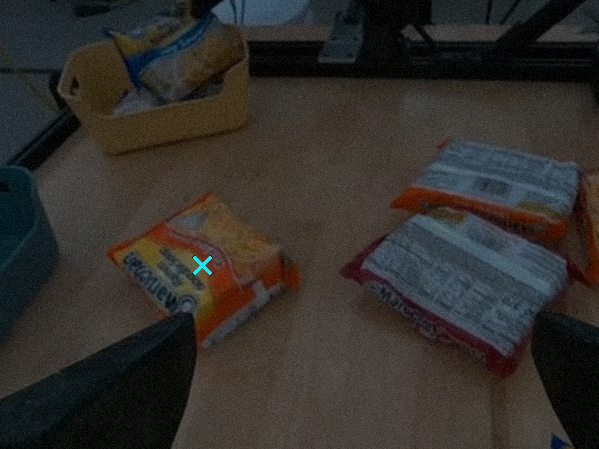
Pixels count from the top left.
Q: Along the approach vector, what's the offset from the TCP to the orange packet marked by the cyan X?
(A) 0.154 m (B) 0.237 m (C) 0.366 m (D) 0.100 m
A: B
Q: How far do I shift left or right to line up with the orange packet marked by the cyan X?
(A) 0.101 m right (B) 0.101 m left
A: B
